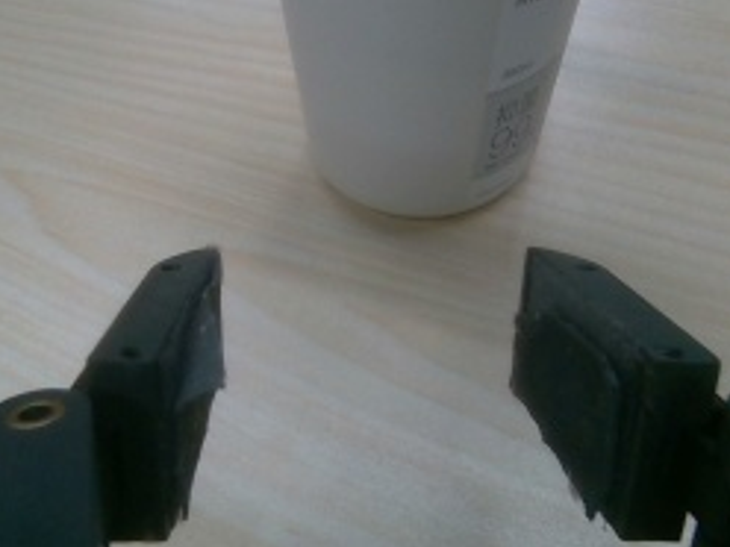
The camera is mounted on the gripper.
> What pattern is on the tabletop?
It has a light wood-grain pattern.
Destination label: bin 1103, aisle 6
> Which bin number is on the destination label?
The label says bin 1103.
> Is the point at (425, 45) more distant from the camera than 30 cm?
no
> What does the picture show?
A white, tapered container with a printed label stands on a light wood-grain surface, in front of two dark gripper jaws.
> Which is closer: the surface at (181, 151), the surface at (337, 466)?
surface at (337, 466)
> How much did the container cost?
I can't tell its price from the photo.
